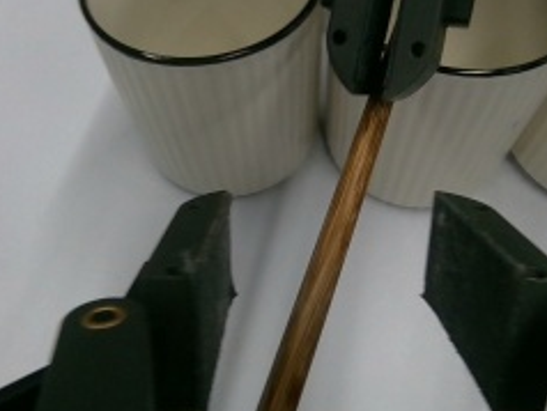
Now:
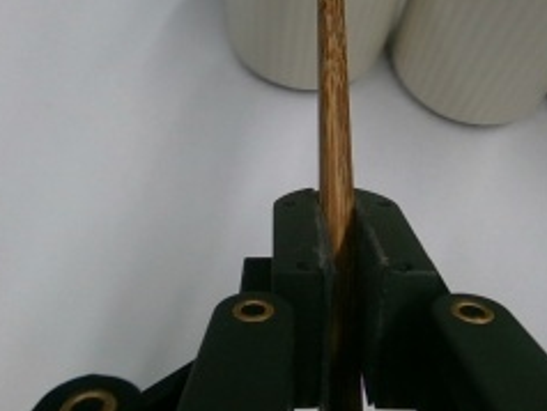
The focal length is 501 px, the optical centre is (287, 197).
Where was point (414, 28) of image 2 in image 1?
[339, 118]
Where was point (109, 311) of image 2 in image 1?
out of view
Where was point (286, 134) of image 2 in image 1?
hidden
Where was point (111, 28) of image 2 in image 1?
[27, 154]
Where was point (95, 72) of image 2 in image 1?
[12, 208]
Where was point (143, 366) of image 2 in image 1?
out of view
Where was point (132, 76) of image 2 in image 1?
[51, 207]
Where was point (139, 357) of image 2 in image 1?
out of view
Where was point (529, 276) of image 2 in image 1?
hidden
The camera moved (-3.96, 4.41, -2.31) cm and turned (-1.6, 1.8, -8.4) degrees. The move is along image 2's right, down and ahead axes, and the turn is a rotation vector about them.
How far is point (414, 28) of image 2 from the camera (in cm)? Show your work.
Match in image 1: (339, 118)
Lens distortion: small
With the camera's turn undone = (339, 118) rotated by (1.6, -1.8, 8.4) degrees = (335, 111)
Disparity in y = 111 − 28 = 83 px
Pixels from centre = 111 − 197 = -86 px
Depth = (focal length × move down − pixels from centre × move ahead) ÷ disparity = (501 × 4.41 − (-86) × (-2.31)) ÷ 83 = (2209.41 − 198.66) ÷ 83 = 2010.75 ÷ 83 = 24.2 cm
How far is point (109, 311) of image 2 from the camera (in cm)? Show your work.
Match in image 1: out of view, so can't triangulate
Estimated depth ≈ 20.7 cm
